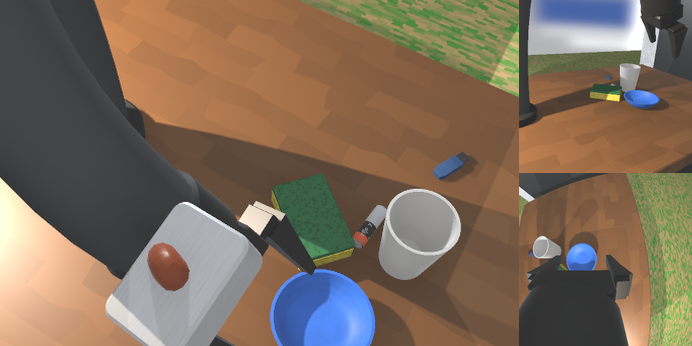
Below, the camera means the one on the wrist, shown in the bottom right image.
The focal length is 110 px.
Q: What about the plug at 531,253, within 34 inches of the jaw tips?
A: Yes
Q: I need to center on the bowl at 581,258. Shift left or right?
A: Left
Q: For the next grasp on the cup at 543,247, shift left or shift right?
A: Left
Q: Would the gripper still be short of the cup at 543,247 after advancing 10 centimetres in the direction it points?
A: Yes
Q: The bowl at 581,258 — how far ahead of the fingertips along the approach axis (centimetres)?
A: Approximately 16.2 centimetres
